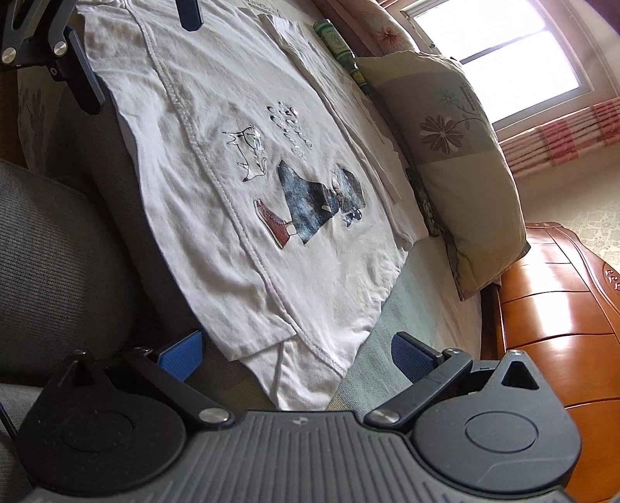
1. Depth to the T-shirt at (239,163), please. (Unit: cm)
20.0 cm
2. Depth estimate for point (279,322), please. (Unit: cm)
18.3 cm
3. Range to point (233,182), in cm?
19.1 cm
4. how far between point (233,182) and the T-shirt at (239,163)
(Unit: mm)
20 mm
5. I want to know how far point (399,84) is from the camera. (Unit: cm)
58.2 cm
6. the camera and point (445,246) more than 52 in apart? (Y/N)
N
